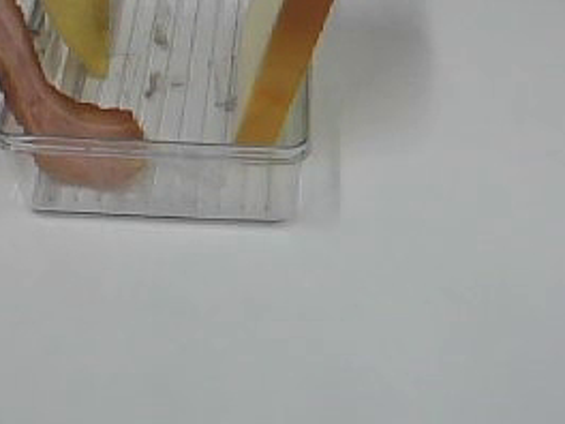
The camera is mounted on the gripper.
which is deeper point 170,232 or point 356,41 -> Point 356,41, I'd say.
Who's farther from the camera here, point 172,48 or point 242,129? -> Point 172,48 is further away.
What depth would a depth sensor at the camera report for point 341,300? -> Looks like 45.0 cm.
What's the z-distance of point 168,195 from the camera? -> The camera is 46.9 cm from point 168,195.
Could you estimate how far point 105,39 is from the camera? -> Looks like 56.2 cm.
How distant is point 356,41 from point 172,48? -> Roughly 9.7 cm.
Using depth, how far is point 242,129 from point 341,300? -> About 9.4 cm.
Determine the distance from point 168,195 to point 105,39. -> About 13.2 cm apart.
